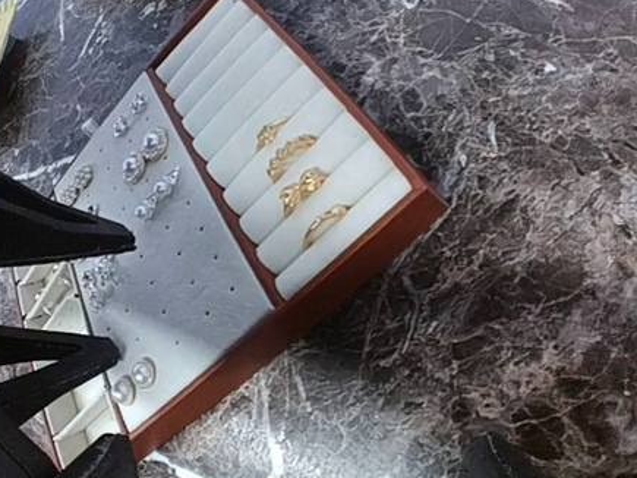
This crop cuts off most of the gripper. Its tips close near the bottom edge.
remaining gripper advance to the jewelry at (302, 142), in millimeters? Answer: 104 millimeters
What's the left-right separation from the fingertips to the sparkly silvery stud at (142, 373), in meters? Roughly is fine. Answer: left: 0.06 meters
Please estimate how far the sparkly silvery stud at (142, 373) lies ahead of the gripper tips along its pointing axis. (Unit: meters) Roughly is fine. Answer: 0.07 meters
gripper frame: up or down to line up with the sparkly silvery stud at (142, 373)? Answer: down
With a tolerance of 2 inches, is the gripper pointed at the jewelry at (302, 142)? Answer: yes
